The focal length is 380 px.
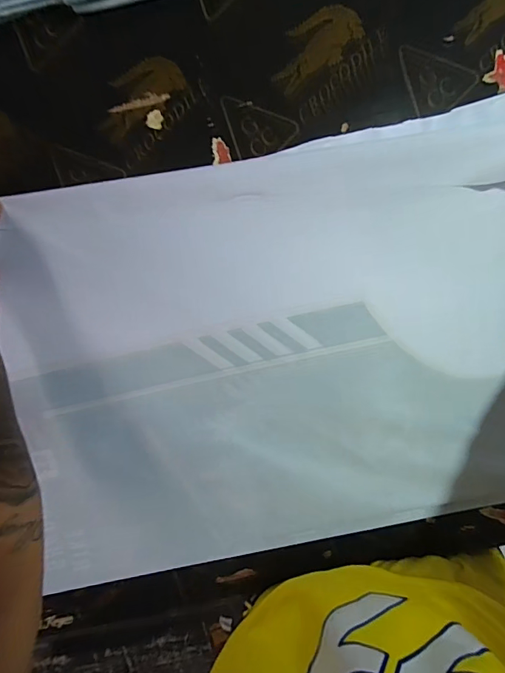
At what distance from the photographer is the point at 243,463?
453mm

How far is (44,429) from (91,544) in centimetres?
15.7

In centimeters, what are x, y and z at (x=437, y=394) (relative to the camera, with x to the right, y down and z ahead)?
(21.6, 6.4, 43.4)

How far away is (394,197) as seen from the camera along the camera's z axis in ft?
1.31

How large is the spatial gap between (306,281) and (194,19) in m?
0.30

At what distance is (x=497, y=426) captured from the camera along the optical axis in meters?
0.44

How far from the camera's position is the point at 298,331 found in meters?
0.44

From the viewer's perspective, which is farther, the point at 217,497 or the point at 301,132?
the point at 217,497

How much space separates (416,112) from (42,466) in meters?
0.58

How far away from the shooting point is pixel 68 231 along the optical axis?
0.44 meters

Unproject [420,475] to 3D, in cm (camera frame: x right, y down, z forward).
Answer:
(20.1, 16.1, 44.7)

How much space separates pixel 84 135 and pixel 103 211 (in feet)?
0.26

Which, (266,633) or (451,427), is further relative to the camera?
(451,427)

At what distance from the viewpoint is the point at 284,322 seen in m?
0.44

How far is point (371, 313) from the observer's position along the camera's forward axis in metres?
0.43

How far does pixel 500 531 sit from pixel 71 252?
0.60m

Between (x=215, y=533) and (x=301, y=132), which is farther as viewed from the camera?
(x=215, y=533)

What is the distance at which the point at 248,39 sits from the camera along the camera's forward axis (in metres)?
0.40

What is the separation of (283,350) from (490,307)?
9.25 inches

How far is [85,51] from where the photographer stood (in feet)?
1.36

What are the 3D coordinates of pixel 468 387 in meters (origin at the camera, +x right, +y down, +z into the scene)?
(0.248, 0.056, 0.426)
